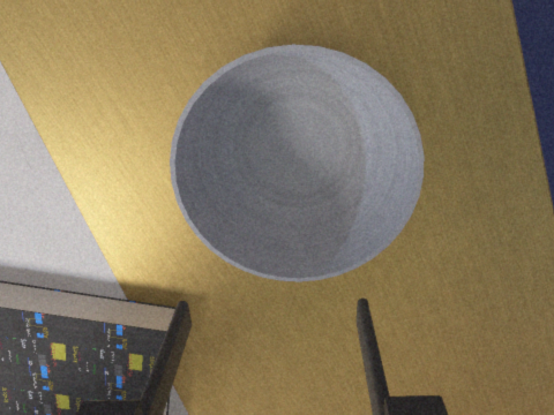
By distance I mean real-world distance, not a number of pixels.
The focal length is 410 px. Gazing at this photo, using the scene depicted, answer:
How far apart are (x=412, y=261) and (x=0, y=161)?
0.33 metres

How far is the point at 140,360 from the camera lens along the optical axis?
1.187ft

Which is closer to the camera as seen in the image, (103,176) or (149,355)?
(103,176)

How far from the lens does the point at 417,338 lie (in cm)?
37.9

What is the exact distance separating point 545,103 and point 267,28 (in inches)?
35.01

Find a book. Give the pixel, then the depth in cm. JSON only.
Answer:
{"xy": [37, 347], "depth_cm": 36.0}

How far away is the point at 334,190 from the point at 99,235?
0.637 feet

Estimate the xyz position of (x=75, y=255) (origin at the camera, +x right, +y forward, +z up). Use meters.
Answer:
(-0.167, 0.353, -0.040)

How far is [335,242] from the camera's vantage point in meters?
0.29

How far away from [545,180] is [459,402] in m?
0.25

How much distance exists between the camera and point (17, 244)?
0.35 metres

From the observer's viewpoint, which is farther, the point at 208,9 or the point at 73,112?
the point at 73,112

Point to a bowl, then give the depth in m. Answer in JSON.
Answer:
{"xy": [297, 163], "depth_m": 0.302}

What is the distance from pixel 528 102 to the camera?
0.909 ft

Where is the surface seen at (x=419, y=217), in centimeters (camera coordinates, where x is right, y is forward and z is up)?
(11.4, 32.2, -0.8)

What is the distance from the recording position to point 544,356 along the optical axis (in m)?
0.38

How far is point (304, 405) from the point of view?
0.43m

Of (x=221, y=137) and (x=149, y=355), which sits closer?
(x=221, y=137)

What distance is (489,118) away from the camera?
283 mm
